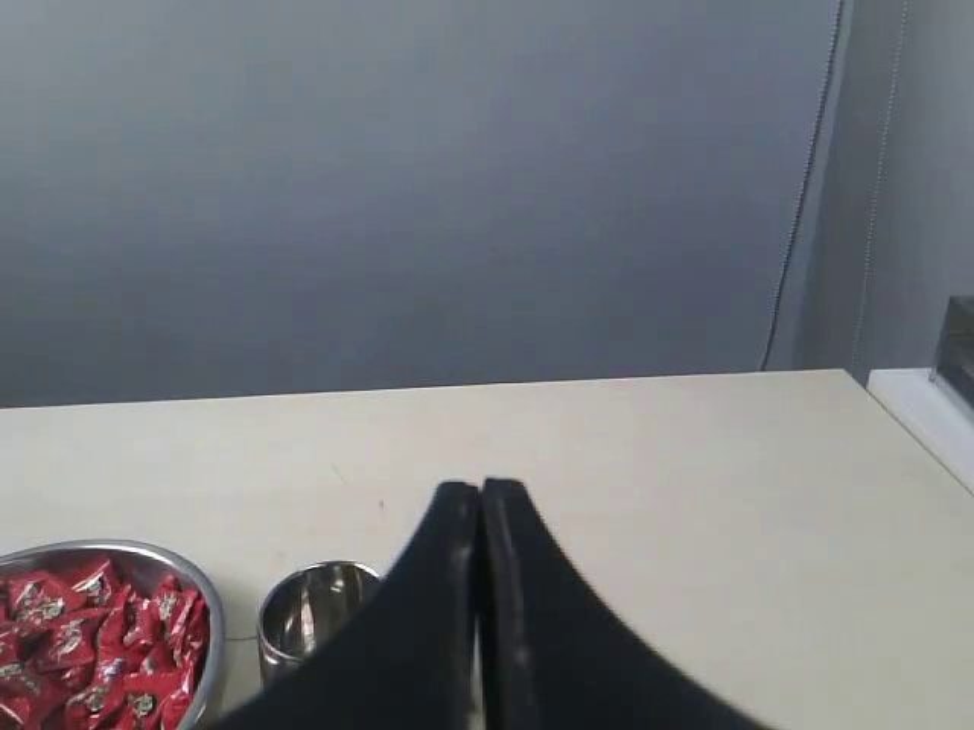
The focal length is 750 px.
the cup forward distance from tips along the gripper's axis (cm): 23.2
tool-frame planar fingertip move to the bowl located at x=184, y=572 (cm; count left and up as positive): 18.2, -23.1
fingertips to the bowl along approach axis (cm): 28.7
